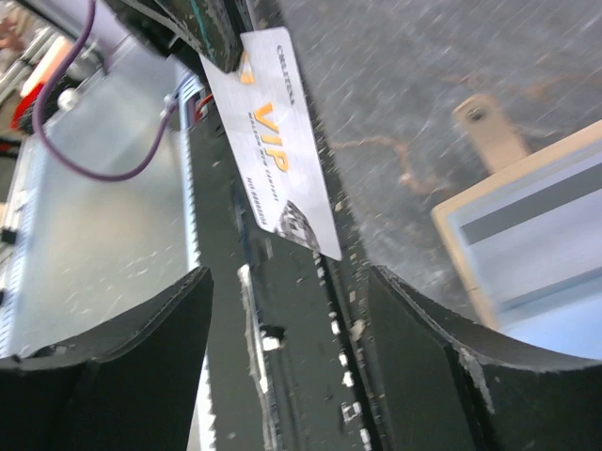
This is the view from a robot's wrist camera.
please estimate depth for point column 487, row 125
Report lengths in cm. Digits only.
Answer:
22.1
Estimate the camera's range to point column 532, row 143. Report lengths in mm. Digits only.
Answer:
238
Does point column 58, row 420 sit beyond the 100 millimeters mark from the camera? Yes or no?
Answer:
no
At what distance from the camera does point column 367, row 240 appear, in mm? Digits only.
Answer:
277
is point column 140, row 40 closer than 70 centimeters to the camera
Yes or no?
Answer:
yes
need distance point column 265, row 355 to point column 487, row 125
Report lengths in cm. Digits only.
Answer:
20.3
